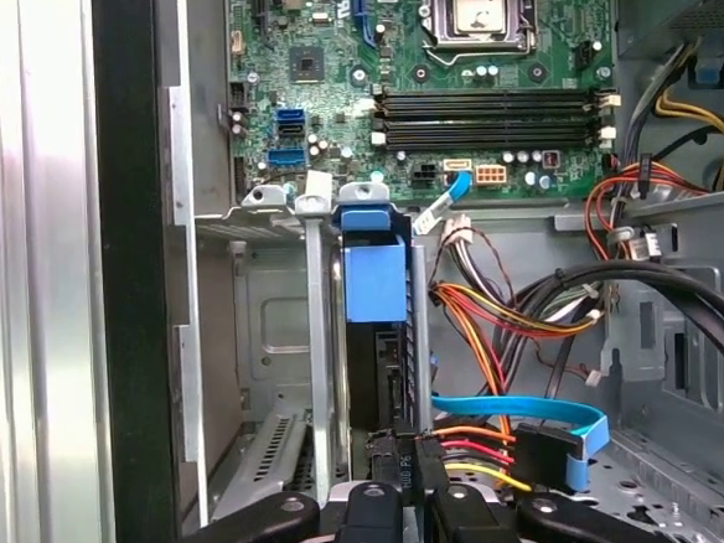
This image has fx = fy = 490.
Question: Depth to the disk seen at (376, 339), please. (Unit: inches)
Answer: It's 7.0in away.

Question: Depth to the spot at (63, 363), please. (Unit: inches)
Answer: It's 13.1in away.

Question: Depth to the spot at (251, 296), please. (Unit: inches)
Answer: It's 13.0in away.

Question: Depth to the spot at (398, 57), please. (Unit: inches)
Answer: It's 12.4in away.

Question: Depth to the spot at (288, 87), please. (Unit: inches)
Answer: It's 12.4in away.

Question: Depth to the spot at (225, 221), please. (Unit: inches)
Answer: It's 7.1in away.

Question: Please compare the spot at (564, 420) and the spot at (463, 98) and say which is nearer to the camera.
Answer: The closer one is the spot at (564, 420).

